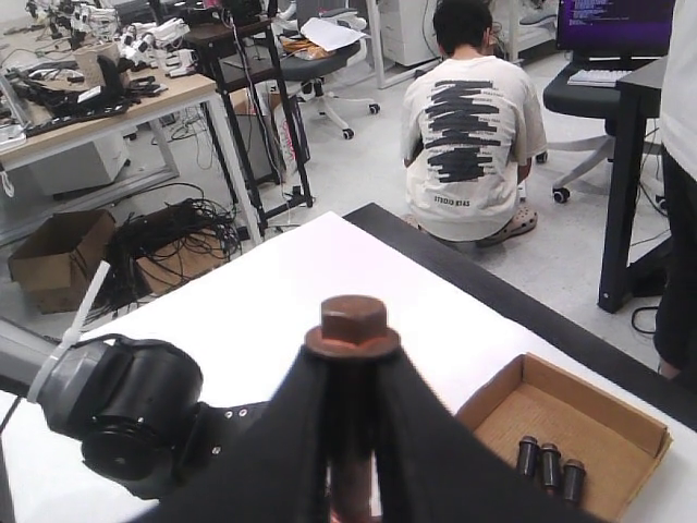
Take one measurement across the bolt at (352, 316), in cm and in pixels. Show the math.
Physical span ≈ 1.3 cm
Endpoints: (352, 295), (352, 356)
Apparent span = 356 - 295 = 61 px
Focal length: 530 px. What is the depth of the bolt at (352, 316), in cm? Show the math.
Depth = focal length * physical span / apparent span = 530 * 1.3 / 61 = 11.3 cm
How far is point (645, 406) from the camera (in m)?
0.563
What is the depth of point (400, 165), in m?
2.719
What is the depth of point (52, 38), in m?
3.069
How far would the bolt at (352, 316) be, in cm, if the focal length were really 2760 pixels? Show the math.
Depth = focal length * physical span / apparent span = 2760 * 1.3 / 61 = 58.8 cm
